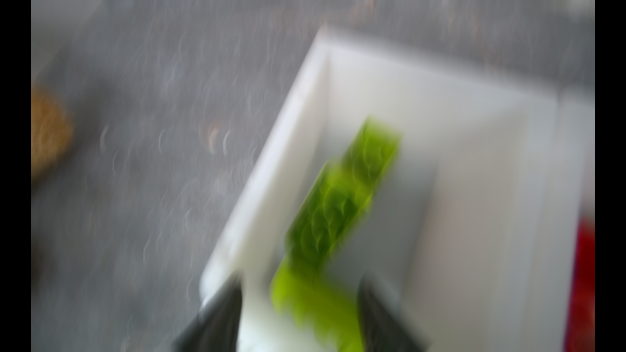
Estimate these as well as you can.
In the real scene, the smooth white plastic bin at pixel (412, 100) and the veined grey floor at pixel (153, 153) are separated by 23.7 centimeters, point to point.
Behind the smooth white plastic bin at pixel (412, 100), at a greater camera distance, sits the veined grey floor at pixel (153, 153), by 8.8 centimeters.
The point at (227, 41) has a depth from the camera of 23.1 centimeters.
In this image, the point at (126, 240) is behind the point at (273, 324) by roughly 6.4 centimeters.
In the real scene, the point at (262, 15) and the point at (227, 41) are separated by 5.2 centimeters, point to point.
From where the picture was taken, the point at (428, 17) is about 20.4 centimeters away.
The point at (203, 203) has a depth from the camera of 18.4 centimeters.
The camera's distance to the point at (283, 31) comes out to 22.4 centimeters.
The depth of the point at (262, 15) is 23.4 centimeters.
